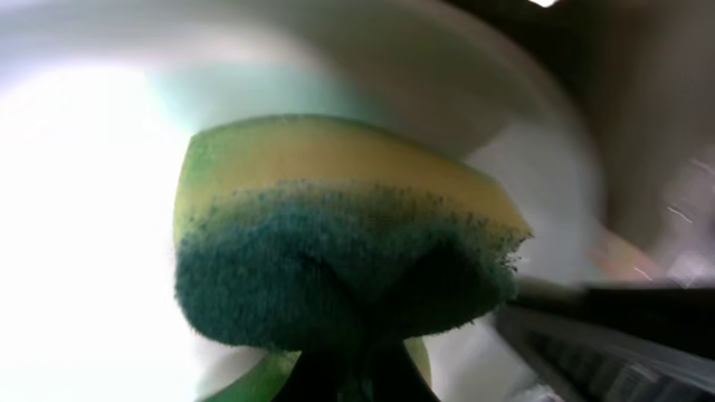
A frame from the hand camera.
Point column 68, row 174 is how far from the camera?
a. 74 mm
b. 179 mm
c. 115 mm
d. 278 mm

a

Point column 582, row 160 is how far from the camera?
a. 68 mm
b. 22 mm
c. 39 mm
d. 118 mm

d

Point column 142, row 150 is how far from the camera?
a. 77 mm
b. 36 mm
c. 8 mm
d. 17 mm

a

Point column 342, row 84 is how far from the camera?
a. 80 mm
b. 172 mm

a

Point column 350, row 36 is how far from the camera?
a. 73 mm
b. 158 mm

a

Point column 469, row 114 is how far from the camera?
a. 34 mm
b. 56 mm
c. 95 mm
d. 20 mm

c

